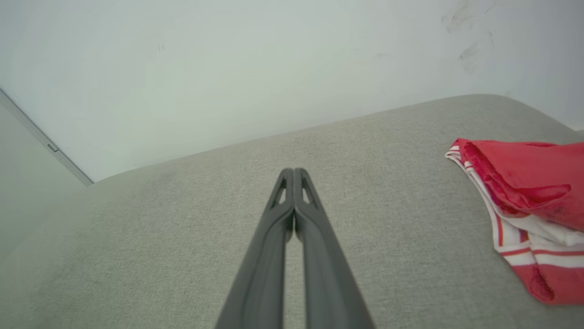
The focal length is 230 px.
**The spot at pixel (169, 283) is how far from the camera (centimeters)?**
About 25.8 cm.

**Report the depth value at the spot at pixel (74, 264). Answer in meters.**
About 0.337 m.

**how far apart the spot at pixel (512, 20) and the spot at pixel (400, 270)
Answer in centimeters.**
About 65.8 cm.

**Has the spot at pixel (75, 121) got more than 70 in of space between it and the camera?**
No.

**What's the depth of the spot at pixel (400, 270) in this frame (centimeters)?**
About 19.9 cm.

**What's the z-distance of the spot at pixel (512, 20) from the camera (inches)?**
About 18.9 in.

